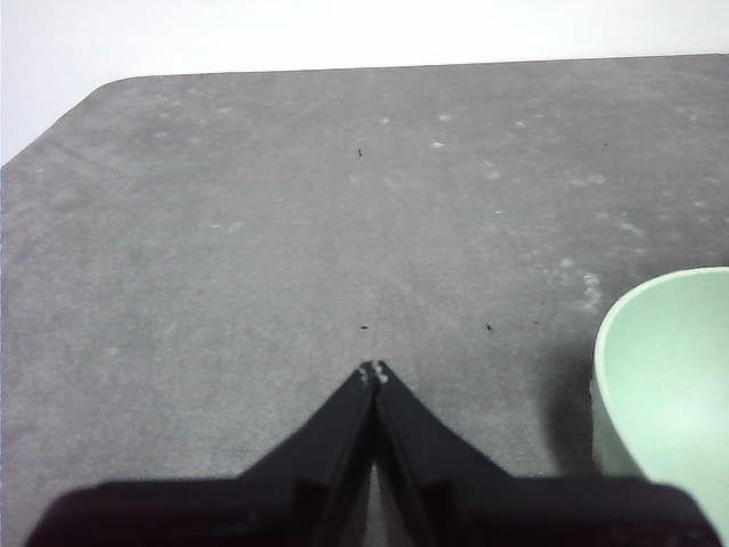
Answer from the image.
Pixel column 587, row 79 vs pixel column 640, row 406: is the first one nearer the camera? nope
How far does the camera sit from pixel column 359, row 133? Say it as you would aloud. twenty-one inches
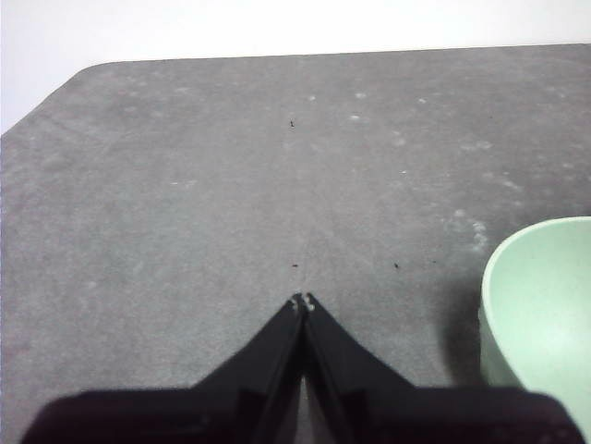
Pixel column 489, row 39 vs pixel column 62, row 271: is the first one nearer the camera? nope
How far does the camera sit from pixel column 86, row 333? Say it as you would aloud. ten inches
